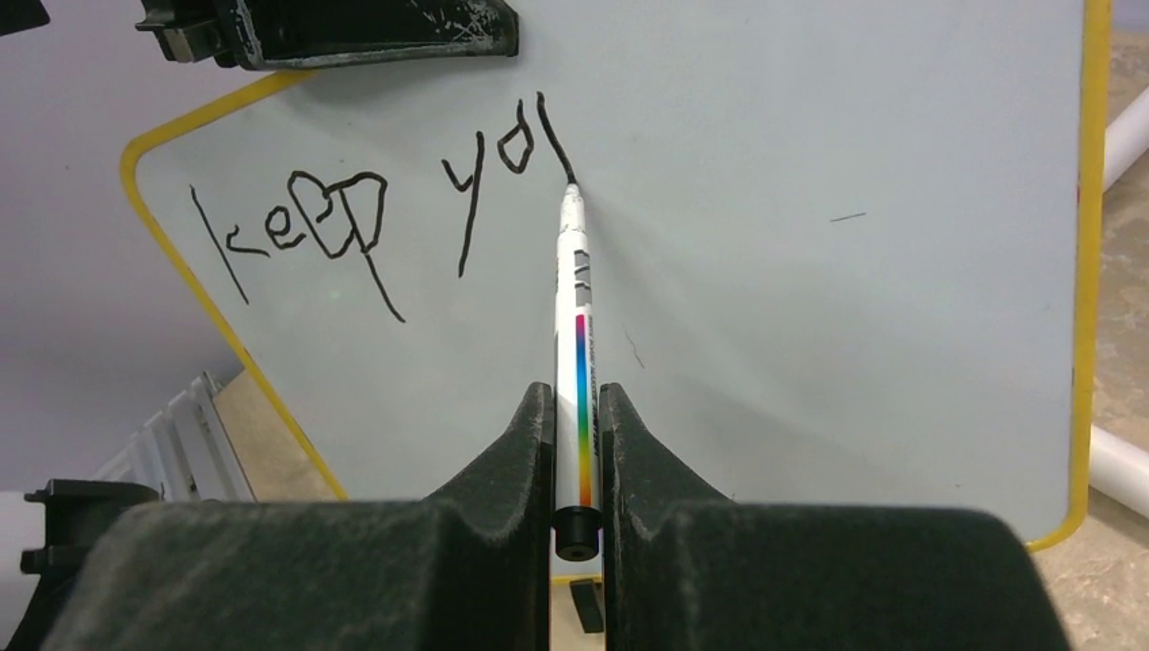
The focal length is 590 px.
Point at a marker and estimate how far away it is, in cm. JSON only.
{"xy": [576, 522], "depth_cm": 11.2}
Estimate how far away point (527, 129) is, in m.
0.204
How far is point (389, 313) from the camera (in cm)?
26.0
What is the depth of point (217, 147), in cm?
23.7
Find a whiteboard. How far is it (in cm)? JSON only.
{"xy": [827, 155], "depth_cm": 18.4}
